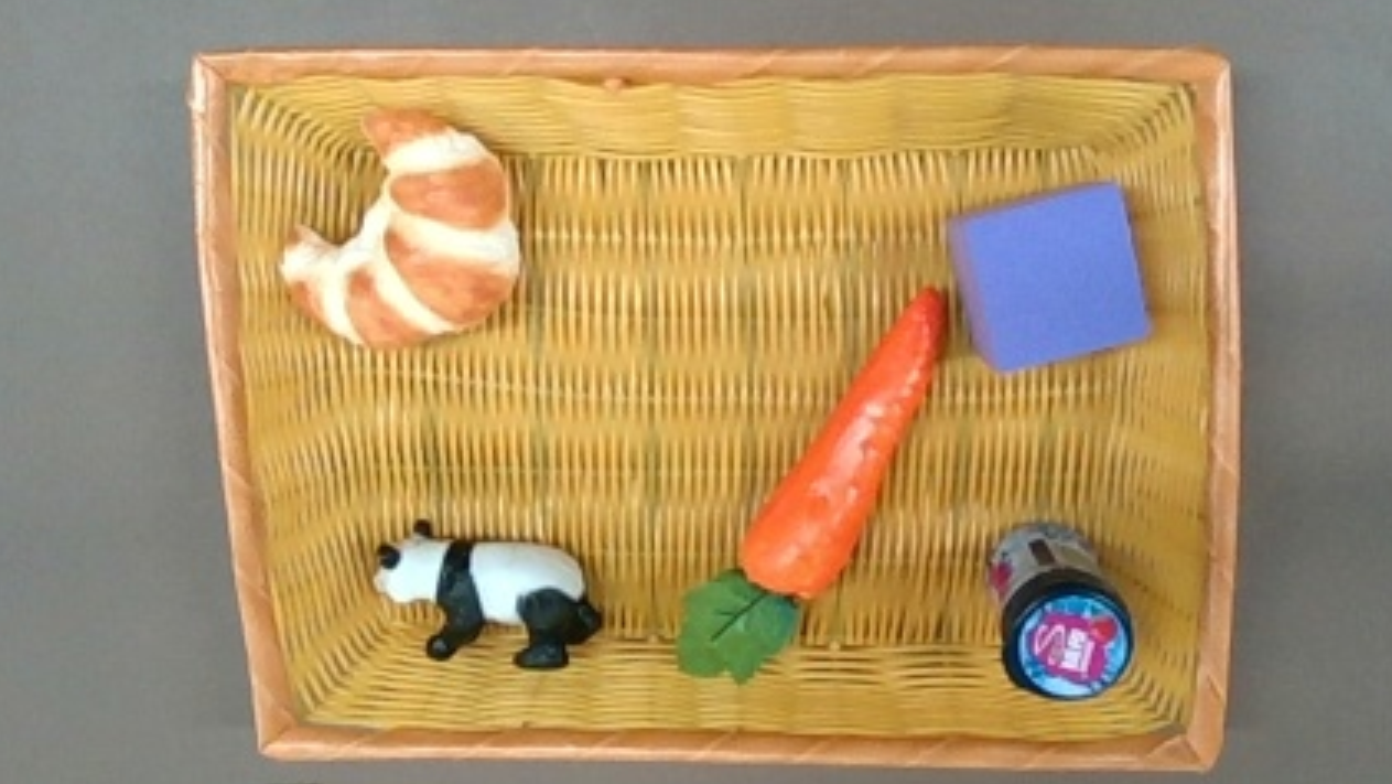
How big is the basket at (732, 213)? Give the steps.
Physical size ≈ 39.7 cm
Edge pixels: (216, 408), (1238, 408)
Size in pixels = 1238 - 216 = 1022 px
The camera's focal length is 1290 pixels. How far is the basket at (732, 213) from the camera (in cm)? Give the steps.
Distance from the camera = focal length × physical size / size in pixels = 1290 × 39.7 / 1022 = 50.1 cm
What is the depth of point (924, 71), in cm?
48.0
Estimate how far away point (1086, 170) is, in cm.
53.3
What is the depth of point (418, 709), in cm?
54.0
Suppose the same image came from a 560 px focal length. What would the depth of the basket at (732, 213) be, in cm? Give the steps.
Distance from the camera = focal length × physical size / size in pixels = 560 × 39.7 / 1022 = 21.8 cm
